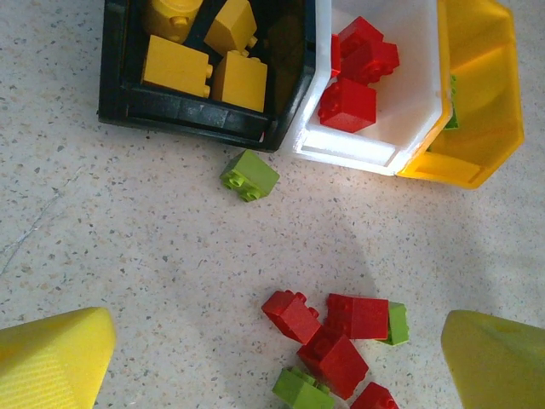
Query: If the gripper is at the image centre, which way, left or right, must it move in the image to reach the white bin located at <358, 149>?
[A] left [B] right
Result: [B]
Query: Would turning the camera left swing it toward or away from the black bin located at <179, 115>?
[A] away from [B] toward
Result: [B]
